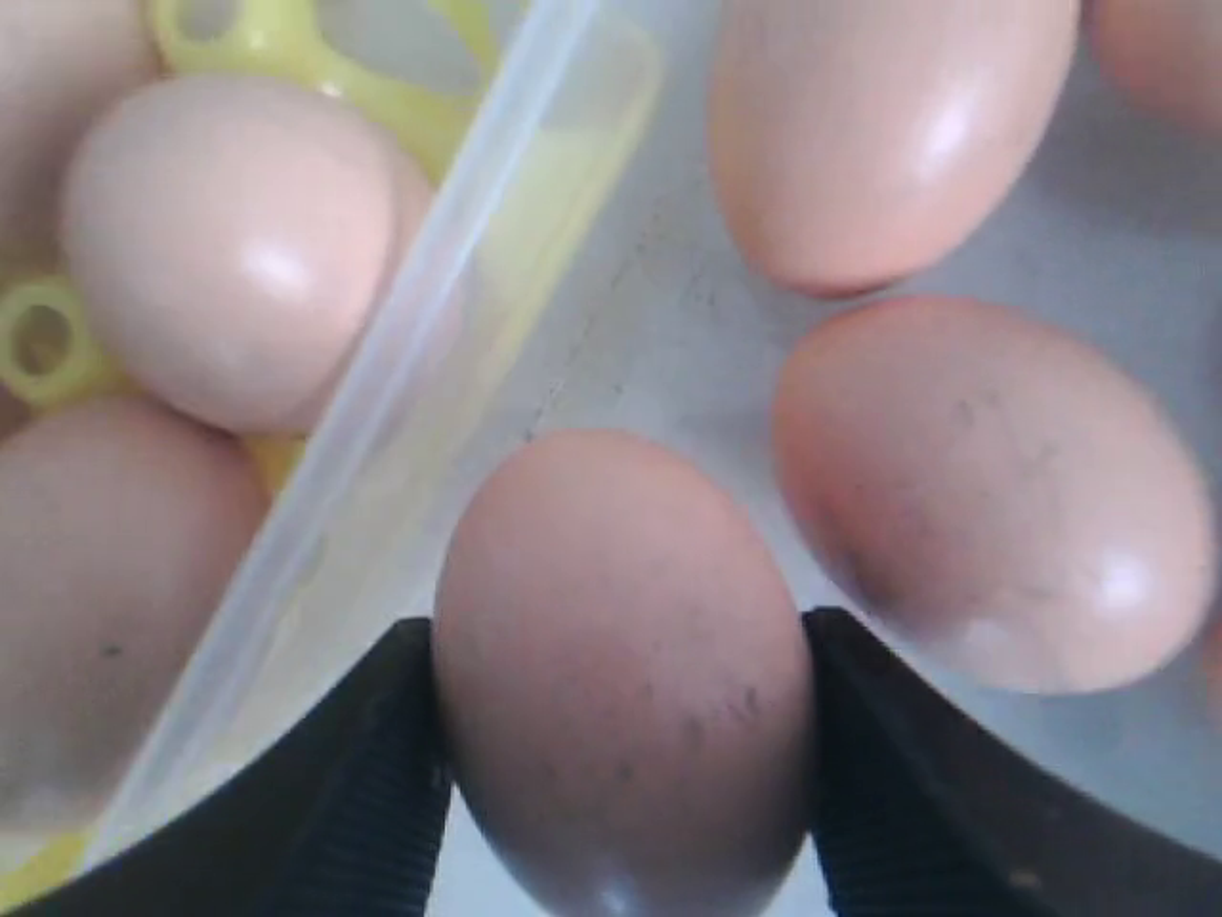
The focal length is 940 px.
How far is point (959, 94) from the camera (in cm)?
11.0
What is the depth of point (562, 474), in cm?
10.6
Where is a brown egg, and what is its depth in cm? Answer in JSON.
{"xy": [625, 686], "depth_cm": 9.2}
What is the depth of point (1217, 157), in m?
0.146
